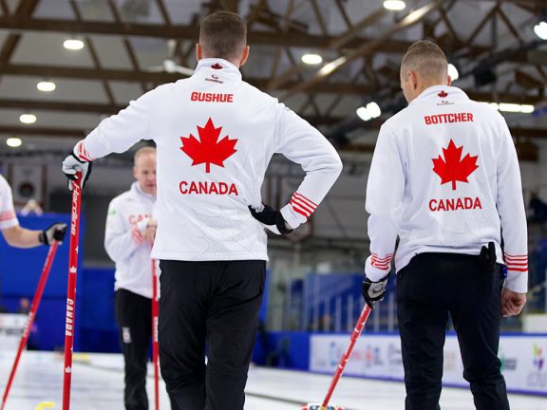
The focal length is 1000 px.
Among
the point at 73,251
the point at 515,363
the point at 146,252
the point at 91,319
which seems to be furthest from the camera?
the point at 91,319

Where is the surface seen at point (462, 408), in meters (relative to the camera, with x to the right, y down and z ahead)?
(1.83, 1.97, 9.70)

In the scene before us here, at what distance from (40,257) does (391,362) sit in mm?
8471

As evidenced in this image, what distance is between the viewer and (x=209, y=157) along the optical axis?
3.59 metres

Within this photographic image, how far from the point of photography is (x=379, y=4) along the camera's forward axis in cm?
2132

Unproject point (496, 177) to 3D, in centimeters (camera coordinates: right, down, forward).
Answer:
(91, -12, 412)

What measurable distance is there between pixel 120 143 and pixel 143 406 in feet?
8.75

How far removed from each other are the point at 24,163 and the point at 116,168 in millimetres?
3104

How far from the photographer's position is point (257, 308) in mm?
3632

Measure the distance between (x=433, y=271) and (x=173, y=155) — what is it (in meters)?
1.15

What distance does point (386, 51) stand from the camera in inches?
796

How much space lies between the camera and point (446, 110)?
4.17 m

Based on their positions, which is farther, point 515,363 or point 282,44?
point 282,44

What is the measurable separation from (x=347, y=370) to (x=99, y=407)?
43.3ft

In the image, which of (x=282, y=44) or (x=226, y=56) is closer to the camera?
(x=226, y=56)

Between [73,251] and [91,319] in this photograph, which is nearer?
[73,251]

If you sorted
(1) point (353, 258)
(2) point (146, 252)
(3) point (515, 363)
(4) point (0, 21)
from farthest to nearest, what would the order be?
(1) point (353, 258) > (4) point (0, 21) > (3) point (515, 363) > (2) point (146, 252)

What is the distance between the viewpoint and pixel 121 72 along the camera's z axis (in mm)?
22534

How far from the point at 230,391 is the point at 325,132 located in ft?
80.2

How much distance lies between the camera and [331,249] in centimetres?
3327

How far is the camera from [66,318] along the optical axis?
4.46 meters

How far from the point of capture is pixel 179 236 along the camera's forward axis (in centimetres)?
358

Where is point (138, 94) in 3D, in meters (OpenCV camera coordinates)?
(-4.01, -3.28, 29.67)
